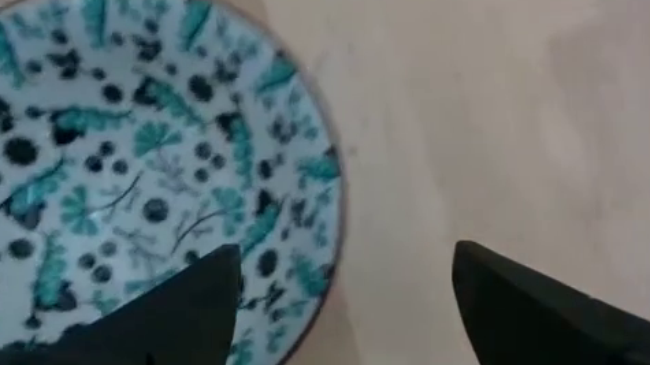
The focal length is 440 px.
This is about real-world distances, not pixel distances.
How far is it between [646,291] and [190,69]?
190mm

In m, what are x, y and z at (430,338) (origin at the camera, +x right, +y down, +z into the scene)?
(0.039, 0.058, 0.166)

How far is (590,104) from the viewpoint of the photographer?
187 millimetres

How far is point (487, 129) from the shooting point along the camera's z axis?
0.592ft

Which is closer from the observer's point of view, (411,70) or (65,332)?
(65,332)

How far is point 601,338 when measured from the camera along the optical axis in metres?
0.062

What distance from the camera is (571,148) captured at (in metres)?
0.183

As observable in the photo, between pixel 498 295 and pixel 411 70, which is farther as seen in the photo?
pixel 411 70

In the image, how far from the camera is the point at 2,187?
136 millimetres

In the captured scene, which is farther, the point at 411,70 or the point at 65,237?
the point at 411,70

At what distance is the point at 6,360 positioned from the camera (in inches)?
1.31

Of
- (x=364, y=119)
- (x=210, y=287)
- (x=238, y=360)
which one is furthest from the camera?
(x=364, y=119)

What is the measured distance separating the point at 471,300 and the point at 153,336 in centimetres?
6.5

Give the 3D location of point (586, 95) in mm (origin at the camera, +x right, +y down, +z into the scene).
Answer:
(107, -36, 187)

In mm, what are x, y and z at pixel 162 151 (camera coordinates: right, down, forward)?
(-60, -12, 159)

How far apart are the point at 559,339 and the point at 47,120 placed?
6.08 inches

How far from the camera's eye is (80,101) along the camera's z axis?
0.473ft

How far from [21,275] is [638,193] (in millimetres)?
230

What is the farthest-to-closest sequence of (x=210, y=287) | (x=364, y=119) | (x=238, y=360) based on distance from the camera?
(x=364, y=119), (x=238, y=360), (x=210, y=287)

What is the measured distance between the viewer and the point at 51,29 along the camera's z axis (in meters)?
0.123

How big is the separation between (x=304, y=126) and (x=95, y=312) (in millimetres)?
95

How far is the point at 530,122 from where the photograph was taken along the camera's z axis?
7.20 inches

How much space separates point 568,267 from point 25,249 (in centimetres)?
19.7
